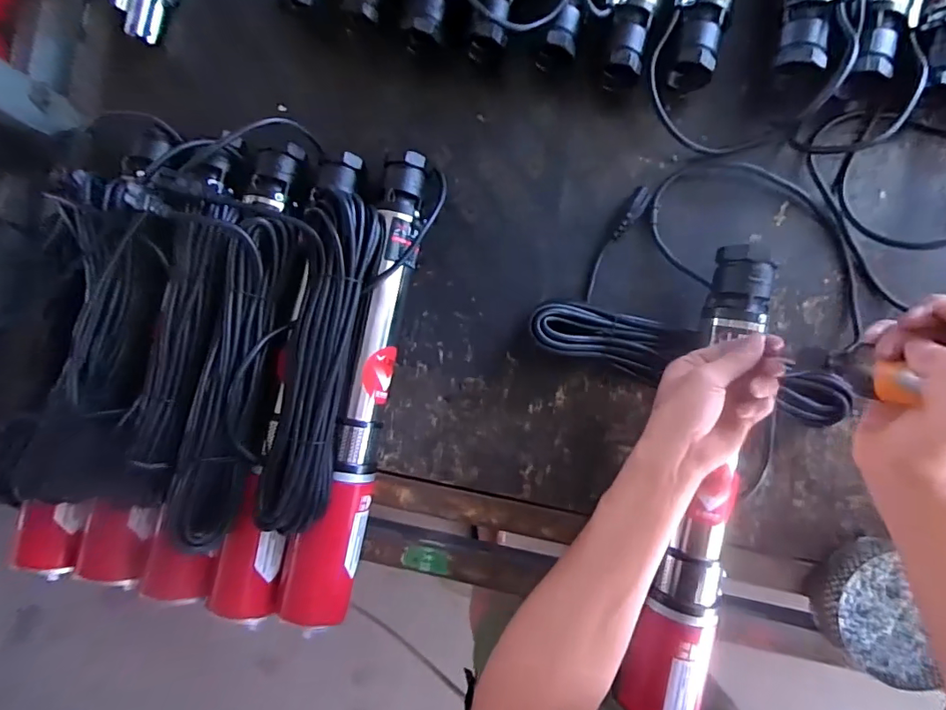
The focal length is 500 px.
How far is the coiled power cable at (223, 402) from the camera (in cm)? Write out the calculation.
Edge pixels: (274, 220), (193, 551)
Actual span ≈ 34.5 cm
Span in the image = √((274 − 193)² + (551 − 220)²) = 341 px
Depth = focal length × actual span ÷ span in the image = 500 × 34.5 ÷ 341 = 50.6 cm
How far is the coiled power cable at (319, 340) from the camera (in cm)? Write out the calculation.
Edge pixels: (351, 193), (291, 533)
Actual span ≈ 35.0 cm
Span in the image = √((351 − 291)² + (533 − 193)²) = 345 px
Depth = focal length × actual span ÷ span in the image = 500 × 35.0 ÷ 345 = 50.7 cm
